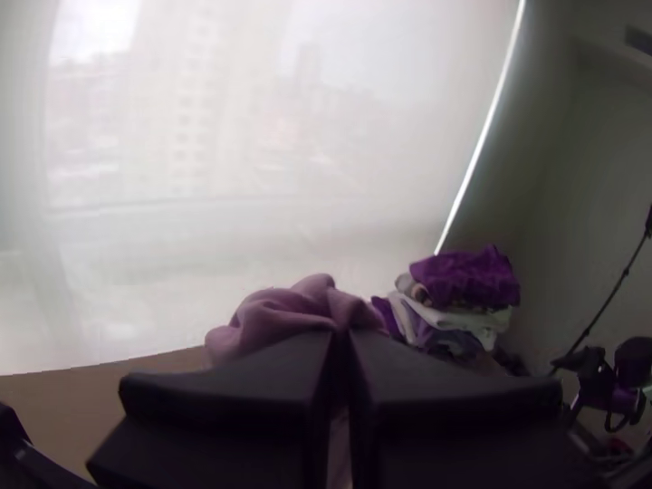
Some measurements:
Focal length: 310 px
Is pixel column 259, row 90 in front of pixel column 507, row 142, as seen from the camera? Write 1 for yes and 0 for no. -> 1
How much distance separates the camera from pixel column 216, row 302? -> 73.6 centimeters
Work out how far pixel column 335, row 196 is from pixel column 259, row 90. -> 33.2 centimeters
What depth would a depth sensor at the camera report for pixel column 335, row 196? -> 77.5 centimeters
